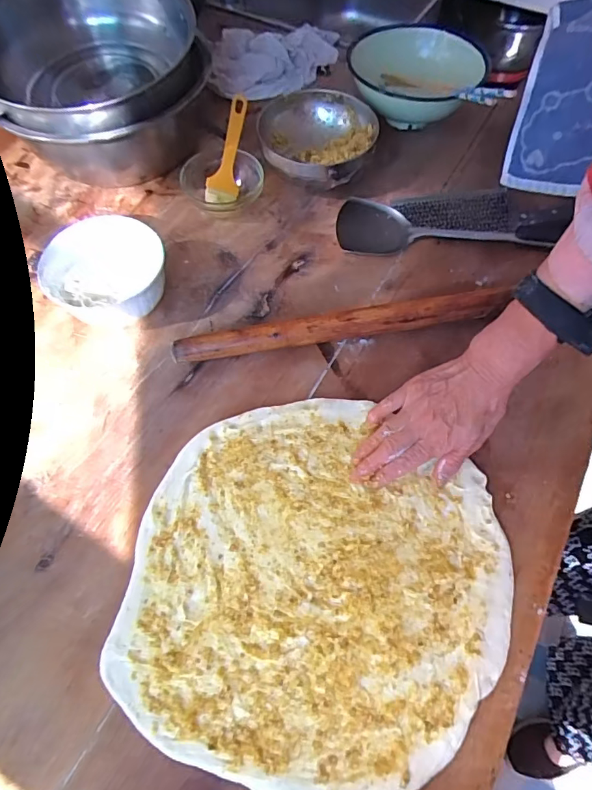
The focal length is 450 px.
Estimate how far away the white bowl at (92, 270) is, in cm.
49.8
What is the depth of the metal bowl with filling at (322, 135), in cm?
59.0
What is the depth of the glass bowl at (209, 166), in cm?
58.3
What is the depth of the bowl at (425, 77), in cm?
63.2
